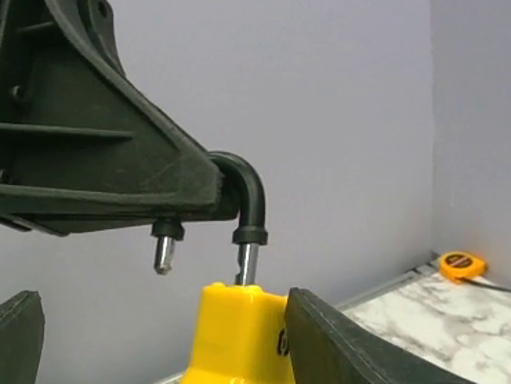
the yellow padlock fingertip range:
28 millimetres.
